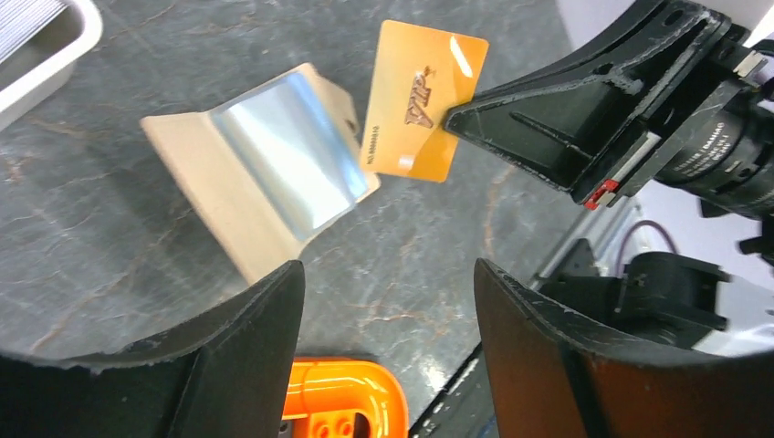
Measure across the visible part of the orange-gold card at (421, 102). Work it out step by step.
Physical size ~ 8.0 cm
Endpoints: (406, 176), (436, 30)
Apparent size = sqrt((436 - 406)**2 + (176 - 30)**2) = 149 px
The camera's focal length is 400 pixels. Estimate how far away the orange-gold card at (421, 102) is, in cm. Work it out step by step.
Depth = focal length * physical size / apparent size = 400 * 8.0 / 149 = 21.5 cm
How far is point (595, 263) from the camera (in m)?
0.522
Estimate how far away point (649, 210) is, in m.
0.655
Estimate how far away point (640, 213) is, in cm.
65.7
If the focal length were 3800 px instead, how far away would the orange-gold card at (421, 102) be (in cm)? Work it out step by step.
Depth = focal length * physical size / apparent size = 3800 * 8.0 / 149 = 204.0 cm
